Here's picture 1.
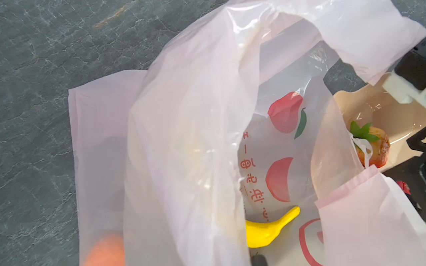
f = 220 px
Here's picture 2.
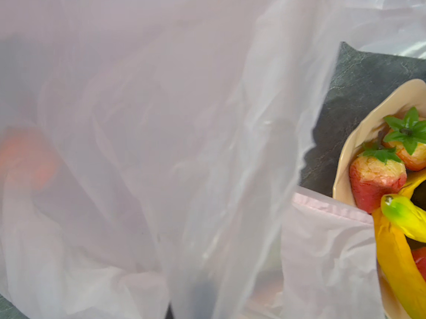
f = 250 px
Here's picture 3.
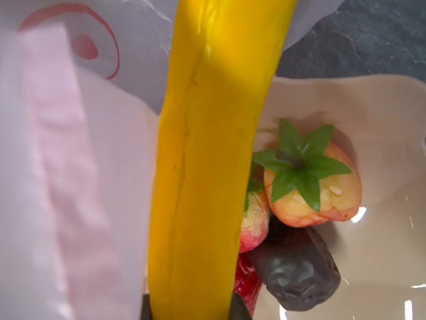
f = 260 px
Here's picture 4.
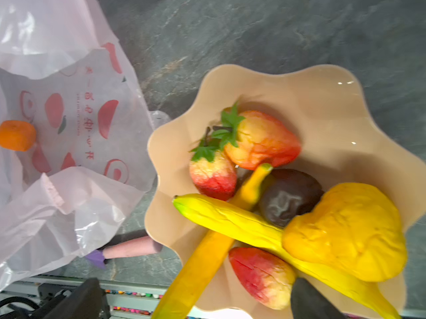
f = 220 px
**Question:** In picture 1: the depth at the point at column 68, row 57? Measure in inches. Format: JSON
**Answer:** {"value_in": 14}

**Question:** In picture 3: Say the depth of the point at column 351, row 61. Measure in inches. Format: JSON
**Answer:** {"value_in": 8}

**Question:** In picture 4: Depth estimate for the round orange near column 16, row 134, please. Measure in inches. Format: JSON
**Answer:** {"value_in": 14}

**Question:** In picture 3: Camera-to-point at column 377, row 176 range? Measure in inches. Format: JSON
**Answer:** {"value_in": 7}

